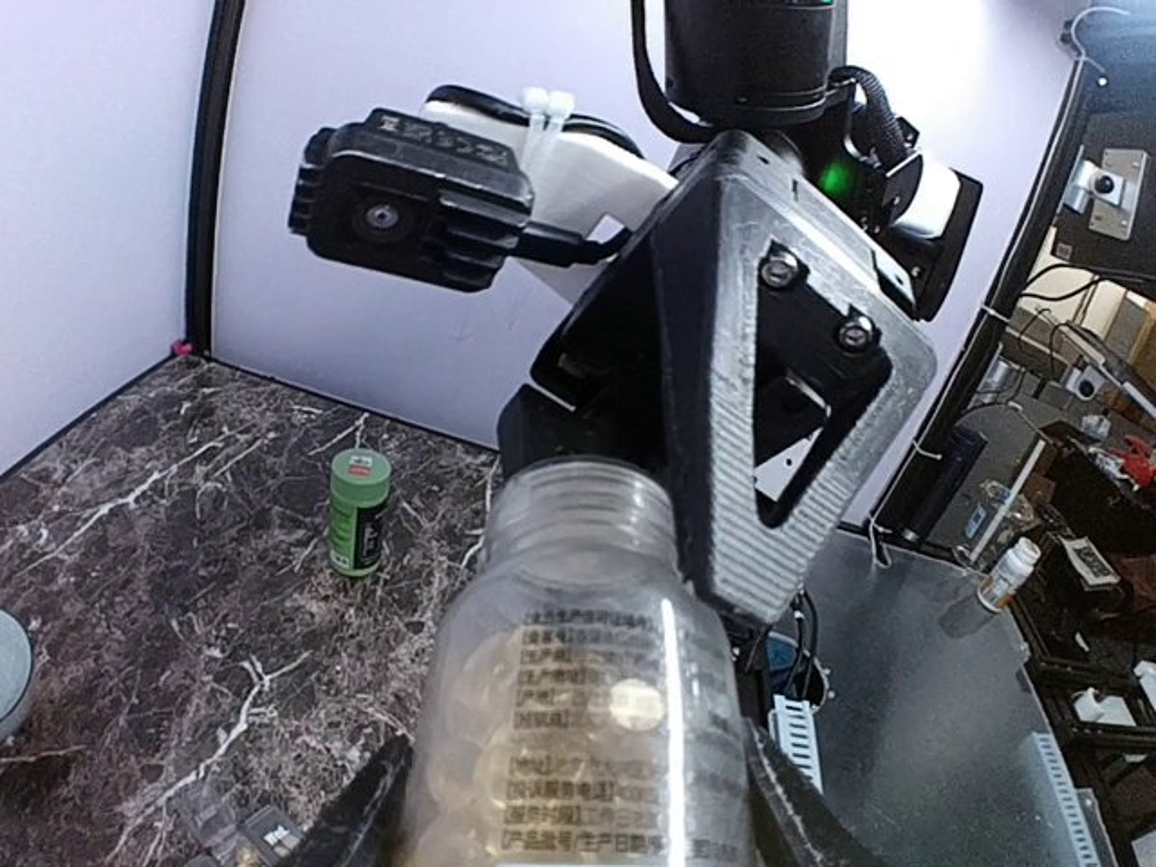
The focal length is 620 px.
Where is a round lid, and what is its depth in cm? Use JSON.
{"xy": [358, 470], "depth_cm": 47.9}
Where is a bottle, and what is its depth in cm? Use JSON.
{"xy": [580, 732], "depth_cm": 6.8}
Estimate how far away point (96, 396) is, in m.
0.618
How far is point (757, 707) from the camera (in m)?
0.510
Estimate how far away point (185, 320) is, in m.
0.772
